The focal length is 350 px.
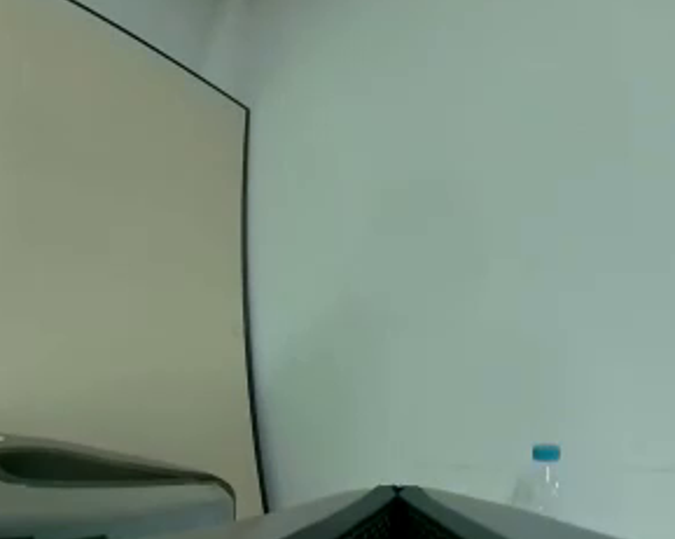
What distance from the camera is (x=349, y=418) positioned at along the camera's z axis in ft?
1.822

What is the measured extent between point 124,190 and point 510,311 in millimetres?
711

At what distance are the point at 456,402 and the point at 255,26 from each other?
54.53 inches

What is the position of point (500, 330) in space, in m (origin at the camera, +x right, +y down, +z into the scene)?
(0.225, 0.081, 0.448)

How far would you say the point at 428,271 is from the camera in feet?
1.776

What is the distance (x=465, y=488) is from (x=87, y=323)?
2.076 ft

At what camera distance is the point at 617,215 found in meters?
0.389

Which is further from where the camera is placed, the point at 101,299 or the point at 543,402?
the point at 101,299

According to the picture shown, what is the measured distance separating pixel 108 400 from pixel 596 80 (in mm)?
926

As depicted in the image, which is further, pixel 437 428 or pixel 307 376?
pixel 307 376

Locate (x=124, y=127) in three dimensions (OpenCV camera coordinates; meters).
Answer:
(-0.444, -0.299, 0.695)

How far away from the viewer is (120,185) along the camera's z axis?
2.135 feet

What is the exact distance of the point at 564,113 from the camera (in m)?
0.472

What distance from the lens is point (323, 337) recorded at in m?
0.631

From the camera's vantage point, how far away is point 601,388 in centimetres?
34.7

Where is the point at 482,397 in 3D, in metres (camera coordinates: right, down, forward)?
(0.198, 0.177, 0.438)

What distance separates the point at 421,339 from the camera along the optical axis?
0.517 metres

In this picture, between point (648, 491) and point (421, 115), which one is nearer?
point (648, 491)

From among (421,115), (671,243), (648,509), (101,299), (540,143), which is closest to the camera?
(648,509)

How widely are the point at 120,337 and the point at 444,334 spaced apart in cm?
52.6

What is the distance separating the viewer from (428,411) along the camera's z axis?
1.569 ft

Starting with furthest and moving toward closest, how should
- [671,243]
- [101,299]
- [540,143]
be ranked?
1. [101,299]
2. [540,143]
3. [671,243]

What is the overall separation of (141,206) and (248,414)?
0.453 meters
